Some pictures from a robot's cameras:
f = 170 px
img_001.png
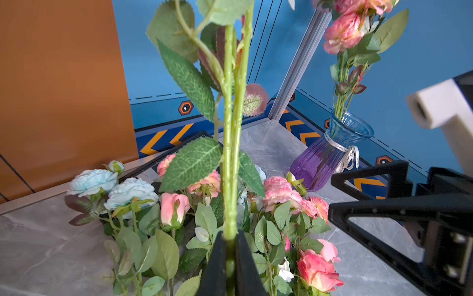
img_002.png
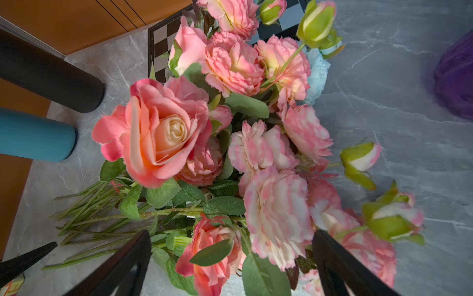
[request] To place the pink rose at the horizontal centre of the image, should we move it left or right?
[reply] right
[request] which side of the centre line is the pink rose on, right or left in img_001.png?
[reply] right
